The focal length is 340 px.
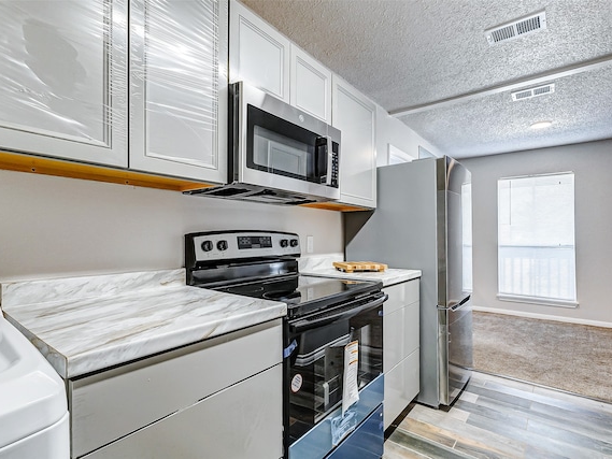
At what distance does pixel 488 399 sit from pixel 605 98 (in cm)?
272

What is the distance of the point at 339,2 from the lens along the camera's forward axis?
1707mm

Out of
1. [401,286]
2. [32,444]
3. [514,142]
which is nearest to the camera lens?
[32,444]

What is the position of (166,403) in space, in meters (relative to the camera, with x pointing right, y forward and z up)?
(-0.35, 0.82, -0.43)

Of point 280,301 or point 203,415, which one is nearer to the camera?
point 203,415

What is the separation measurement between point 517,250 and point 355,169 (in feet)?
12.2

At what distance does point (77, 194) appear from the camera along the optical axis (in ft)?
4.09

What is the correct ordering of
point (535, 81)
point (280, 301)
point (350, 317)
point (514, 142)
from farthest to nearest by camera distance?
1. point (514, 142)
2. point (535, 81)
3. point (350, 317)
4. point (280, 301)

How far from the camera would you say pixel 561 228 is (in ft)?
14.9

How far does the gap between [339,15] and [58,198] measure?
162 cm

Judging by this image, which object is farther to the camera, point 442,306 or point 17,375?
point 442,306

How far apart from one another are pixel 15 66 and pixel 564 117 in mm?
4315

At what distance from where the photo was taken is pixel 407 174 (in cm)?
251

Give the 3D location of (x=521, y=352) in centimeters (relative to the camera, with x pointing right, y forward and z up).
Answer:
(214, 342, -122)

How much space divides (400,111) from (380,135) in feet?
1.15

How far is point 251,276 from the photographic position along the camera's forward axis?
185 cm

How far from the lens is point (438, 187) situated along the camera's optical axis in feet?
7.69

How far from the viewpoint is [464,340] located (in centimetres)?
265

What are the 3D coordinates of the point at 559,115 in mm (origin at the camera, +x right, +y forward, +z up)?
(2508, 3404, 1130)

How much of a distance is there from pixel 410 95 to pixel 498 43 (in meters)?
0.84

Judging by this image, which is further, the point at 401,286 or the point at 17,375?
the point at 401,286

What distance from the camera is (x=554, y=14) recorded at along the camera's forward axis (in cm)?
183

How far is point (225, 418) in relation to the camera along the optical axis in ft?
3.14
